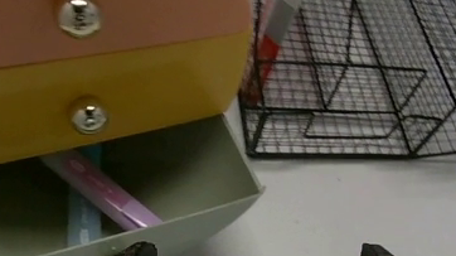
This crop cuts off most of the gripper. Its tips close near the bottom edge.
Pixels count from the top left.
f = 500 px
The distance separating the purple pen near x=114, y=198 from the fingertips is 248 mm.
